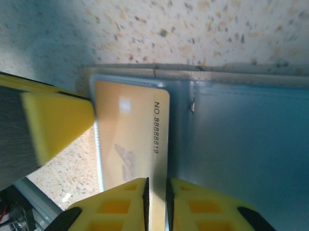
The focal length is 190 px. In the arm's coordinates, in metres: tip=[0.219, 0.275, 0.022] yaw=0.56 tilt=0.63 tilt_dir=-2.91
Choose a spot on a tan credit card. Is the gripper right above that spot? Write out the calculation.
Tan credit card: at (130, 129)
Where the gripper would land: (162, 183)
Gap right in the picture ≈ -0.021 m
Gap up in the picture ≈ 0.025 m
Picture right, in the arm's axes = (cos(yaw), sin(yaw)) = (cos(0.56), sin(0.56)) = (0.847, 0.531)
Picture up, in the arm's axes = (-sin(yaw), cos(yaw)) = (-0.531, 0.847)
Move = gap right × picture right + gap up × picture up = -0.021 × (0.847, 0.531) + 0.025 × (-0.531, 0.847) = (-0.031, 0.010) m
New position = tip + move = (0.219, 0.275) + (-0.031, 0.010) = (0.188, 0.285) m
Length of the move = √((-0.031)² + 0.010²) = 0.033 m
Lined up (within 0.02 m)? 0.033 ≥ 0.02, so no
